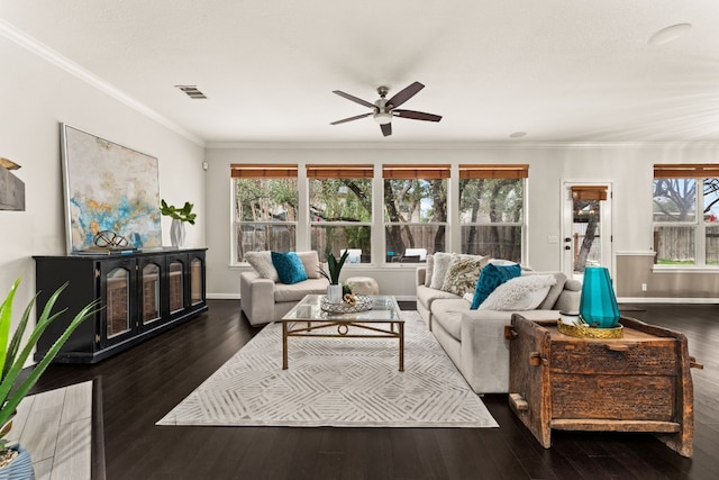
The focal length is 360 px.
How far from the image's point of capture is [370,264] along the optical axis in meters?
5.90

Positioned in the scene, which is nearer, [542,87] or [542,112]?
[542,87]

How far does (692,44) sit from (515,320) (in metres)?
2.71

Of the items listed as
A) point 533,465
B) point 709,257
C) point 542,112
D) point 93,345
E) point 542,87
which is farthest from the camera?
point 709,257

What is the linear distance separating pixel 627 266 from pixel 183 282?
6.57 m

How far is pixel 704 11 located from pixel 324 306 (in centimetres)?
348

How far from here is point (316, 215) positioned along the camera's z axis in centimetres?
600

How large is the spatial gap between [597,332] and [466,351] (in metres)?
0.84

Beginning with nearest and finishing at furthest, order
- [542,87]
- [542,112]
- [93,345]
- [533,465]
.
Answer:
1. [533,465]
2. [93,345]
3. [542,87]
4. [542,112]

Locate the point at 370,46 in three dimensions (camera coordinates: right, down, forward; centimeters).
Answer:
(9, -155, 291)

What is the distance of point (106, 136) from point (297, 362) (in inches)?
121

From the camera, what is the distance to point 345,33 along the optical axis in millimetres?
2723

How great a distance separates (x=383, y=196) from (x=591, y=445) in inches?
178

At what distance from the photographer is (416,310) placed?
498 centimetres

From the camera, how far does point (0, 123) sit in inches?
106

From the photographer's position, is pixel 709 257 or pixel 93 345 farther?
pixel 709 257

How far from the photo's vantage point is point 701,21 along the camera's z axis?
2.55m

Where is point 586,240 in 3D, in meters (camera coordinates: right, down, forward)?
(3.70, 0.00, 5.88)

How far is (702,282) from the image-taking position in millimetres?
5699

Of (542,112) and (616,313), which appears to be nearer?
(616,313)

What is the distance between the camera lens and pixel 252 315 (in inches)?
164

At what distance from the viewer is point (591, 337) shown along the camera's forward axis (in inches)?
72.8

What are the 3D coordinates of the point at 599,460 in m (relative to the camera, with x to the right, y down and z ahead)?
(1.15, 1.06, 1.74)
